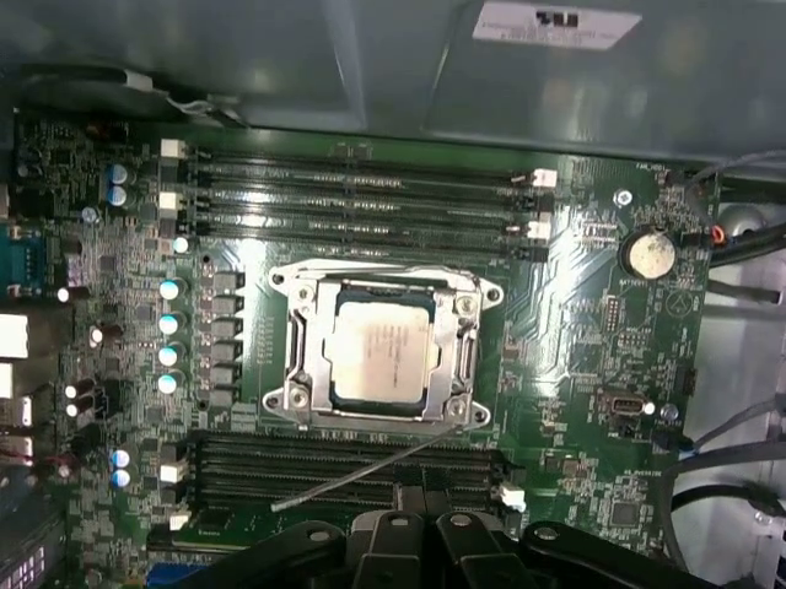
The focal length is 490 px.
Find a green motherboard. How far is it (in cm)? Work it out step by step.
Position in the image: (124, 207)
Edge pixels: (67, 348), (692, 389)
Apparent size = √((692 - 67)² + (389 - 348)²) = 626 px
Actual size ≈ 28.4 cm
Distance from the camera = focal length × actual size / apparent size = 490 × 28.4 / 626 = 22.2 cm
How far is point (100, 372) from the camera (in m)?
0.22
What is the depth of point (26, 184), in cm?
20.4
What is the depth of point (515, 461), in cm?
22.8
